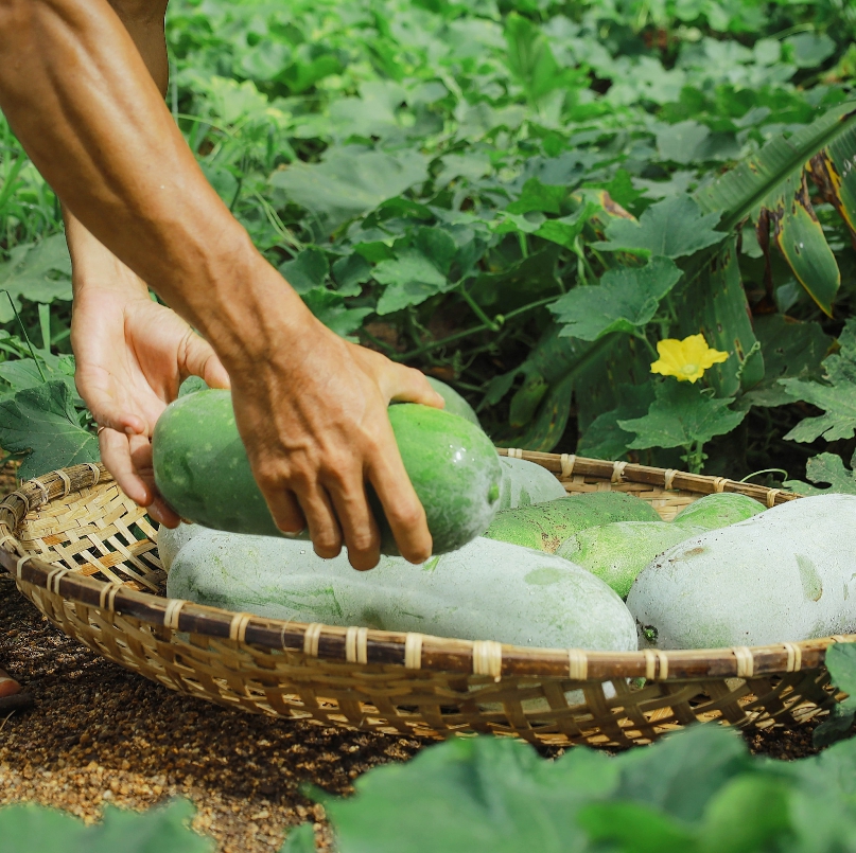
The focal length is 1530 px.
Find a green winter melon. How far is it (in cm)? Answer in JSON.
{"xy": [408, 590], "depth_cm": 99.4}
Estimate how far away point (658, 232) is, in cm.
142.2
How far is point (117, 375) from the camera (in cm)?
114.0
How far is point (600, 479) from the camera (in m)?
1.27
